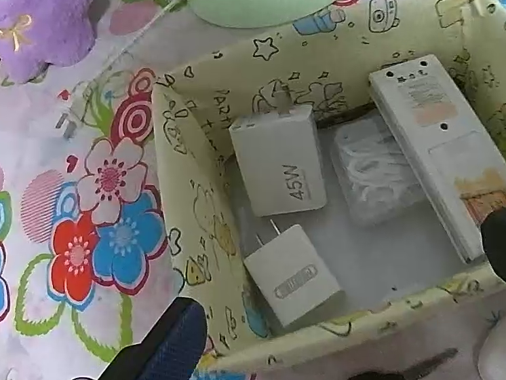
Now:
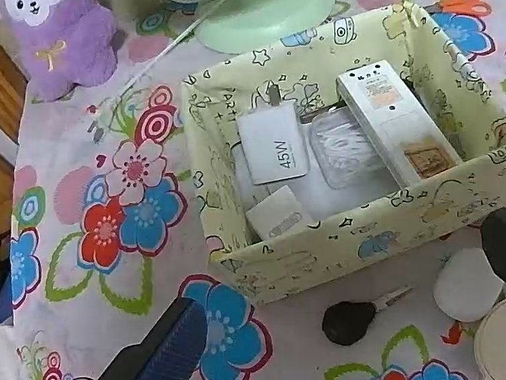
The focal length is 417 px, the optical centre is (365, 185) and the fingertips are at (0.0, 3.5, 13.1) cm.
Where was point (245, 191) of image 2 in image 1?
[243, 222]
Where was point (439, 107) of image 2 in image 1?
[502, 125]
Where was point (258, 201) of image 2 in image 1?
[259, 242]
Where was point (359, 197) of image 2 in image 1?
[392, 238]
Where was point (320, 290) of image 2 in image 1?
[340, 356]
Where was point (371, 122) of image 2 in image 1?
[413, 142]
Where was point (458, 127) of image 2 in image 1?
out of view
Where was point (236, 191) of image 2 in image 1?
[231, 223]
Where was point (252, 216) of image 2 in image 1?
[251, 263]
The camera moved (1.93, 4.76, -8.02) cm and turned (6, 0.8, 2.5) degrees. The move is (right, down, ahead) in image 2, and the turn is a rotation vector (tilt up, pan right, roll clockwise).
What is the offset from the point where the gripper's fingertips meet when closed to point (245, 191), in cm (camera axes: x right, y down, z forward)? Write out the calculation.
Match in image 1: (243, 222)
Lens distortion: small
With the camera's turn undone = (243, 222) rotated by (-6, -0.8, -2.5) degrees = (237, 272)
Shift in y = 272 − 191 = 81 px
Pixels from centre = 272 − 185 = 87 px
Depth = (focal length × move down − pixels from centre × move ahead) / shift = (417 × 4.76 − 87 × (-8.02)) / 81 = (1984.92 − (-697.74)) / 81 = 2682.66 / 81 = 33.1 cm
Right of the camera ≈ -9.8 cm
Down from the camera ≈ 0.4 cm
From the fingertips = (right, down, depth) − fingertips = (-9.8, 0.4, 33.1) − (0.0, 3.5, 13.1) = (-9.8, -3.1, 20.0) cm
Is that point where the fingertips would close? no
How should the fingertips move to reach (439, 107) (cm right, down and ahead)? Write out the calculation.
Match in image 1: (502, 125)
Lens distortion: small
With the camera's turn undone = (502, 125) rotated by (-6, -0.8, -2.5) degrees = (492, 164)
Shift in y = 164 − 107 = 57 px
Pixels from centre = 164 − 185 = -21 px
Depth = (focal length × move down − pixels from centre × move ahead) / shift = (417 × 4.76 − (-21) × (-8.02)) / 57 = (1984.92 − 168.42) / 57 = 1816.5 / 57 = 31.9 cm
Right of the camera ≈ 5.8 cm
Down from the camera ≈ -6.1 cm
From the fingertips = (right, down, depth) − fingertips = (5.8, -6.1, 31.9) − (0.0, 3.5, 13.1) = (5.8, -9.6, 18.8) cm
Is that point where the fingertips would close? no
